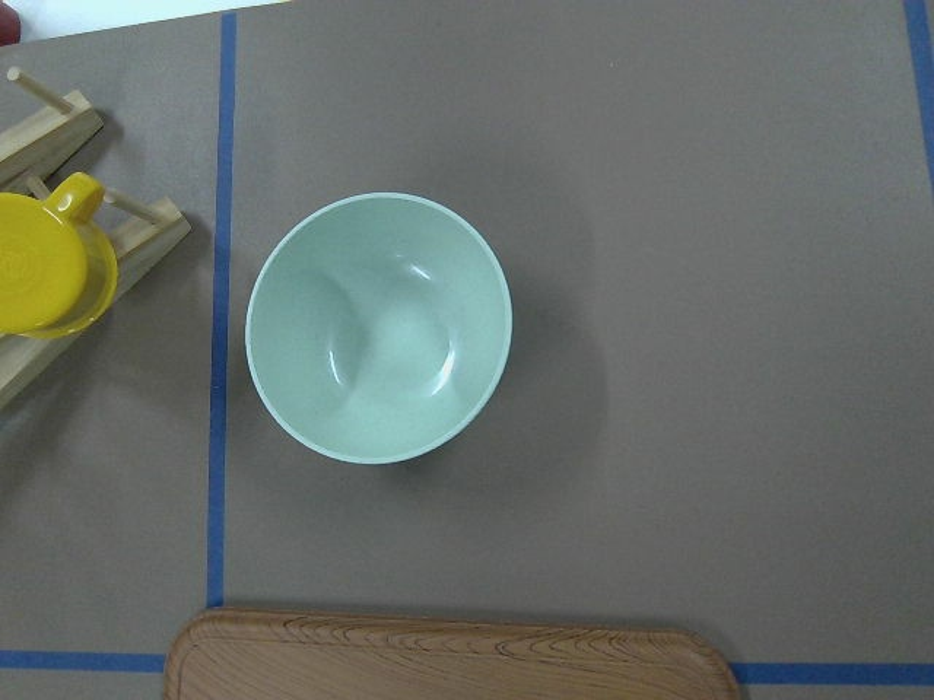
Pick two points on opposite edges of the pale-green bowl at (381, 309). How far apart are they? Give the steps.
True size ≈ 13.4 cm
Edges: (281, 425), (475, 231)
Apparent size = √((475 - 281)² + (425 - 231)²) = 274 px
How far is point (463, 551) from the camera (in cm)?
36.3
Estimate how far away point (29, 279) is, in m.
0.322
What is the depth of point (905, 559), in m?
0.328
